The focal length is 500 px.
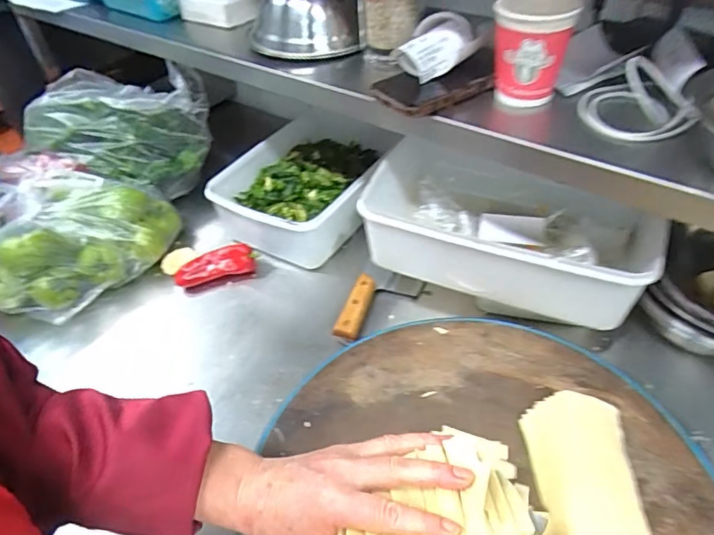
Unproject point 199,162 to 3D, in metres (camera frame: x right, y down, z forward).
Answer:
(-0.290, -0.193, 0.915)

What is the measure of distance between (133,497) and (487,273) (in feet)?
1.27

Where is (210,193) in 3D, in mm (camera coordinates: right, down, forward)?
(-231, -117, 786)

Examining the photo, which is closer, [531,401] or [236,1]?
[531,401]

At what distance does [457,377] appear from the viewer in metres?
0.53

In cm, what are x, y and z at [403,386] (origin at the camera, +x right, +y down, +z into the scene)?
(4.9, 12.5, 52.5)

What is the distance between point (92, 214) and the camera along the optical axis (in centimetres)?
75.0

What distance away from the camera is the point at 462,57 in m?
0.53

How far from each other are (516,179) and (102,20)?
74.8cm

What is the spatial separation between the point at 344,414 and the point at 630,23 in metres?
0.55

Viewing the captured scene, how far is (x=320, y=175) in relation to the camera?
0.84 meters

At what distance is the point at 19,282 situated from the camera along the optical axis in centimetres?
69.6

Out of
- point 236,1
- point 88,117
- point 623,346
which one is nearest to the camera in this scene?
point 623,346

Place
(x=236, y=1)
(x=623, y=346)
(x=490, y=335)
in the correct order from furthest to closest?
1. (x=236, y=1)
2. (x=623, y=346)
3. (x=490, y=335)

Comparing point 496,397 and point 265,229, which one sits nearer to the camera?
point 496,397

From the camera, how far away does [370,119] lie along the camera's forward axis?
1.884 ft

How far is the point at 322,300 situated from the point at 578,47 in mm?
450

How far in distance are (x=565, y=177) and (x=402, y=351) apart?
0.25 meters

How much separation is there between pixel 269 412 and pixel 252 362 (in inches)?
3.39

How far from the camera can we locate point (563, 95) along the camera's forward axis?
0.51 meters

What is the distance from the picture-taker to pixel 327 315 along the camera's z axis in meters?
0.68

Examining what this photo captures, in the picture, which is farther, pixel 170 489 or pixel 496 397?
pixel 496 397

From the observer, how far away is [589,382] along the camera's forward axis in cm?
50.9
